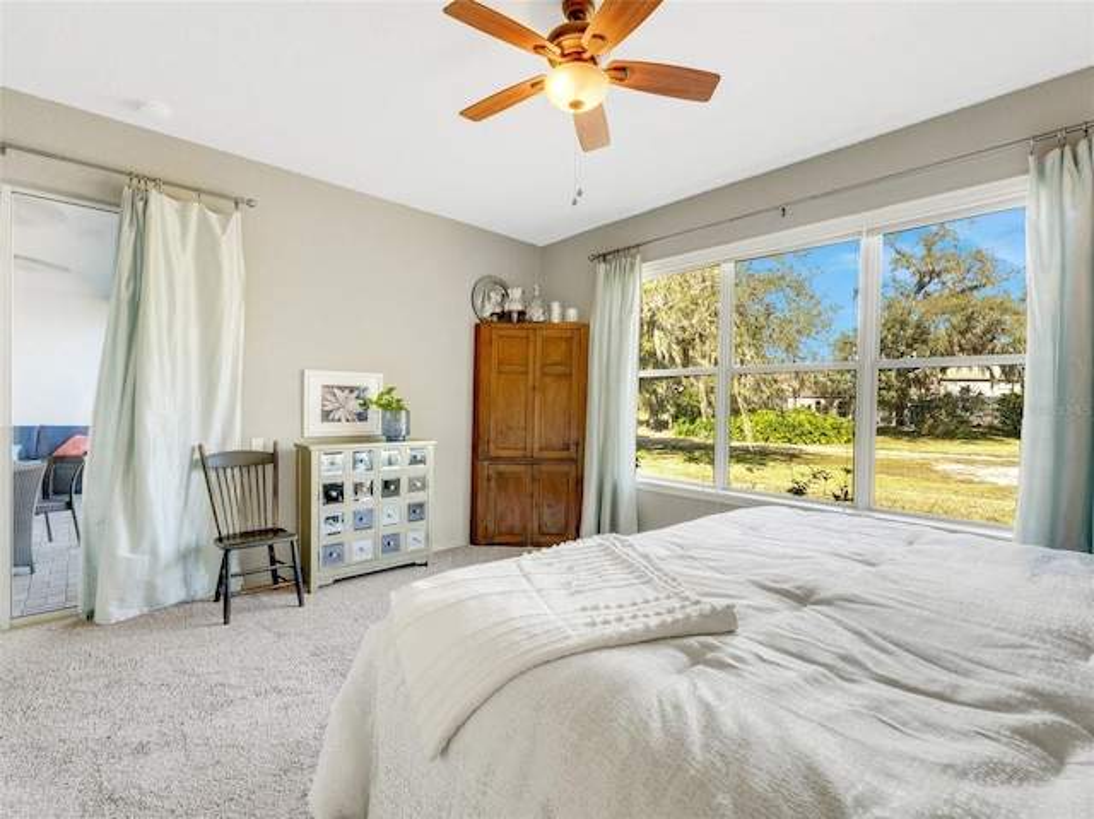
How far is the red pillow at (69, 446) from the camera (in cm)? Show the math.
Edges: (53, 452), (87, 451)
Real size ~ 18.7 cm
Size in the image = sqrt((87 - 53)**2 + (452 - 451)**2) = 34 px
Focal length ~ 520 px
Depth = focal length * real size / size in the image = 520 * 18.7 / 34 = 286.0 cm
